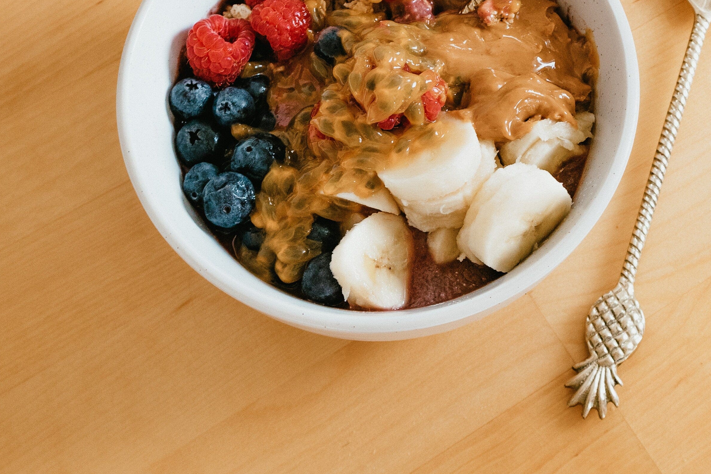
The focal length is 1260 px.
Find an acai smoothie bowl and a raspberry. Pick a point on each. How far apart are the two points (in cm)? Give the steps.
Acai smoothie bowl: pixel (375, 100), depth ≈ 34.3 cm
Raspberry: pixel (219, 48), depth ≈ 36.1 cm
Difference in the image plane ≈ 4.7 cm
Depth difference = 36.1 - 34.3 = 1.8 cm
Total distance = √(difference in the image plane² + depth difference²) = √(4.7² + 1.8²) = 5.0 cm
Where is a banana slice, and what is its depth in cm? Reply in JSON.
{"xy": [512, 215], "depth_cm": 33.8}
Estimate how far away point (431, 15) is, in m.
0.376
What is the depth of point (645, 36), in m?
0.423
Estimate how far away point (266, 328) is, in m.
0.386
